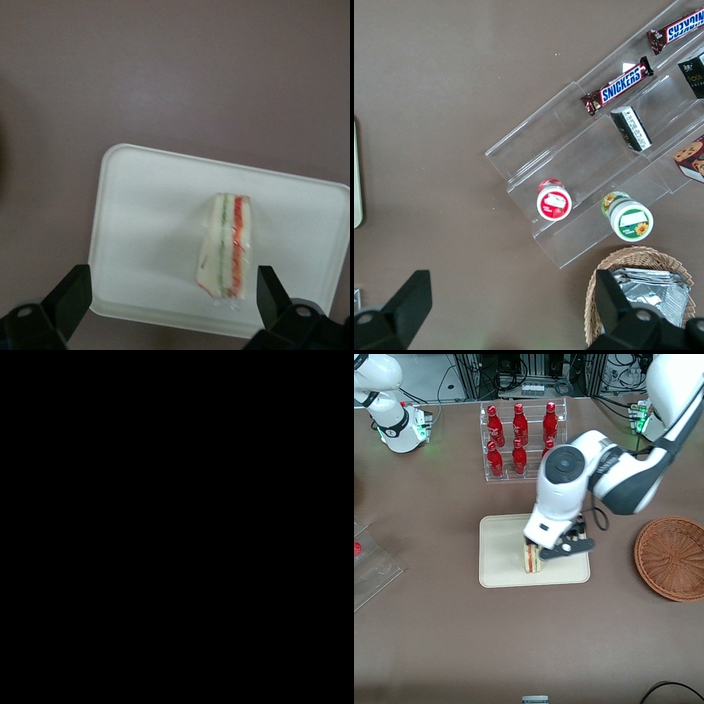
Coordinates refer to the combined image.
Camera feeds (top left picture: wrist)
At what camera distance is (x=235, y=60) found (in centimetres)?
39.0

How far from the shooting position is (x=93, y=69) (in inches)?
15.92

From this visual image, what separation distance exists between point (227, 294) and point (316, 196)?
0.656 feet

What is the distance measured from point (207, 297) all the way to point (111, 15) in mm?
433

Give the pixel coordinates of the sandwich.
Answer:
[228, 247]

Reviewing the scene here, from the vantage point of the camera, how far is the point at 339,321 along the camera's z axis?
426 mm

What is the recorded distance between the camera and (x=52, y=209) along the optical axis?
43.2 centimetres

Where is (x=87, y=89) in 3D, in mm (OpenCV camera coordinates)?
(-121, -120, 408)

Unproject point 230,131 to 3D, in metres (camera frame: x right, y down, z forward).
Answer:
(0.079, -0.062, 0.403)

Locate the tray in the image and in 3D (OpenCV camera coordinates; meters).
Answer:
(145, 219), at (-0.043, 0.067, 0.424)

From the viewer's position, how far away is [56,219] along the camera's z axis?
433 millimetres

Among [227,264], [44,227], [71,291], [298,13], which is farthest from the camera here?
[44,227]

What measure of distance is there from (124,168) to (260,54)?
0.822 feet

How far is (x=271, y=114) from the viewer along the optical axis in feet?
1.298

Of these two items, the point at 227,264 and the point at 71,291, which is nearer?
the point at 71,291

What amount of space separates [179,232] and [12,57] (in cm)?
33.9

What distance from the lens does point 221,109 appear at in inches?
15.74

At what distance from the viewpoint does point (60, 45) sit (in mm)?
403

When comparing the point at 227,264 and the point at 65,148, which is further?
the point at 65,148
